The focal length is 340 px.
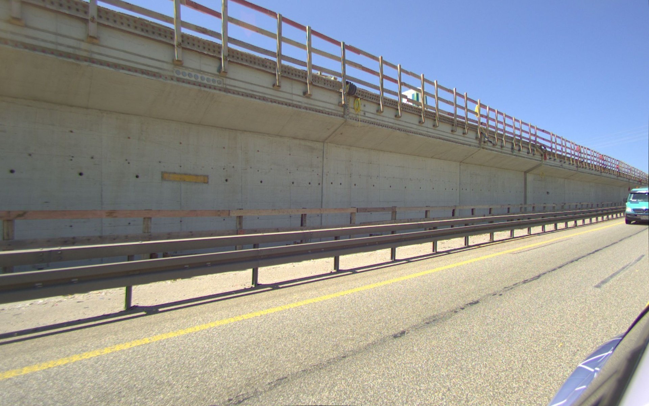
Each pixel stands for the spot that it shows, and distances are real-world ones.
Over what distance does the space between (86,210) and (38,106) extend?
8.78 feet

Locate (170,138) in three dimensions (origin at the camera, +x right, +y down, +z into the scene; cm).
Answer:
(-386, -151, 866)

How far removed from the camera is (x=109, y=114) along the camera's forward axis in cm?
776

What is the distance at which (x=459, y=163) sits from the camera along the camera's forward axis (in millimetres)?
18392

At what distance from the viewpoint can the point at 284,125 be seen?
1045cm

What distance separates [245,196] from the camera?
10047mm

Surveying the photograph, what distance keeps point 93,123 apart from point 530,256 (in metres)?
11.2

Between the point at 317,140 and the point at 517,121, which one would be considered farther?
the point at 517,121

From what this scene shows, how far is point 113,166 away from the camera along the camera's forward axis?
7.84 metres

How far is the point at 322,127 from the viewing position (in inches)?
442

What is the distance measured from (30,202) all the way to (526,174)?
27977 millimetres

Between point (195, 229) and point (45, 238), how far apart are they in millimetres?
3128

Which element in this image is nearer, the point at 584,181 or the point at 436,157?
the point at 436,157

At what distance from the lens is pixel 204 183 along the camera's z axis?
920 centimetres

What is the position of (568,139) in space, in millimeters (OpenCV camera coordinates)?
(20497, -4751, 27654)

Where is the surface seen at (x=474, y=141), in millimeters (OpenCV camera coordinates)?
(7894, -2817, 17149)

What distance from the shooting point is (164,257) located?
23.0ft

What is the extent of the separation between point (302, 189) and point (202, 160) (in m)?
3.46

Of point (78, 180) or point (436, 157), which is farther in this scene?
point (436, 157)

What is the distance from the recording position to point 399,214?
1484 centimetres

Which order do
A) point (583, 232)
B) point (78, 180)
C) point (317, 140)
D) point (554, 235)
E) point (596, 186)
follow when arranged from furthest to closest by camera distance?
point (596, 186), point (583, 232), point (554, 235), point (317, 140), point (78, 180)

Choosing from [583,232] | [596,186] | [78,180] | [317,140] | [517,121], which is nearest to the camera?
[78,180]

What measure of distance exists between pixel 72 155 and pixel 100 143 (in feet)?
1.97
